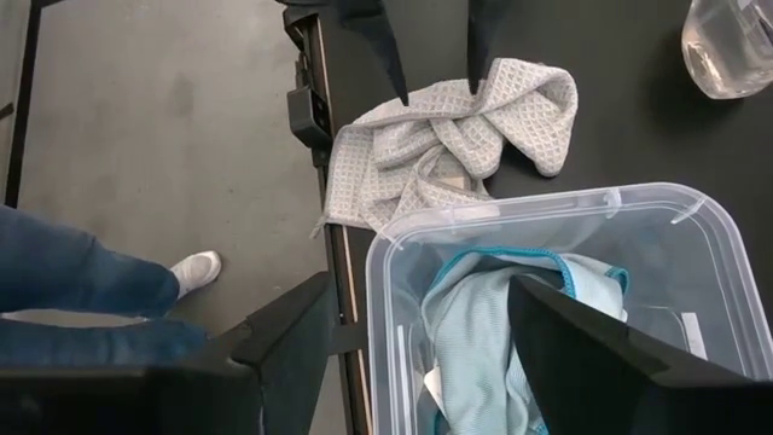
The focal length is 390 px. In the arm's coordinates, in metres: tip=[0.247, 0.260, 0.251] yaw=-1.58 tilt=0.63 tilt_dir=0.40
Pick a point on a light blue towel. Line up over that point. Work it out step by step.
Light blue towel: at (483, 326)
Going straight down, the gripper lands at: (470, 298)
Error right in the picture ≈ 0.007 m
Error up in the picture ≈ -0.017 m
Picture right, in the arm's axes = (cos(yaw), sin(yaw)) = (cos(-1.58), sin(-1.58)) = (-0.009, -1.000)
Picture up, in the arm's axes = (-sin(yaw), cos(yaw)) = (1.000, -0.009)
Move = error right × picture right + error up × picture up = 0.007 × (-0.009, -1.000) + (-0.017) × (1.000, -0.009) = (-0.017, -0.007) m
New position = tip + move = (0.247, 0.260) + (-0.017, -0.007) = (0.230, 0.253) m
Length of the move = √((-0.017)² + (-0.007)²) = 0.018 m
Lined up already (within 0.02 m)? 0.018 < 0.02, so yes
